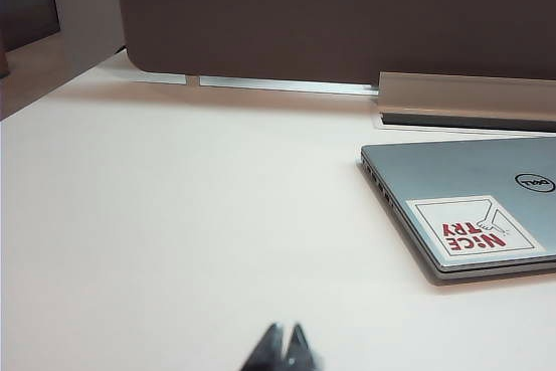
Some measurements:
| Euclidean distance to the laptop at column 490, row 207 from fingertips | 38 centimetres |
